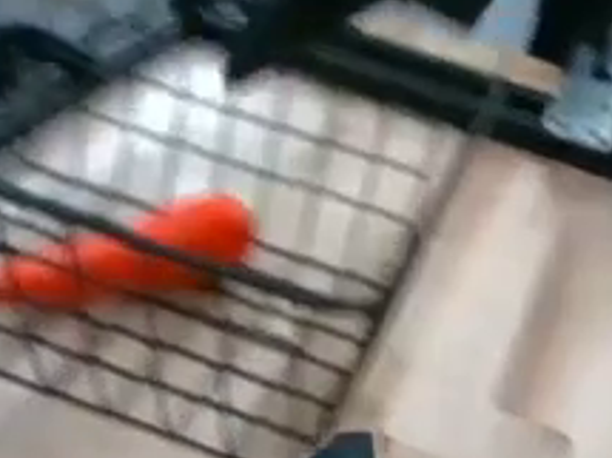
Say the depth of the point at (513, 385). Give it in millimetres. 461
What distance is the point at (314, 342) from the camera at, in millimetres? 469
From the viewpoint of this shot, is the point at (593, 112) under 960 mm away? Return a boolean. true
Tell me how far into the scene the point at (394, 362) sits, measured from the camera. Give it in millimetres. 465
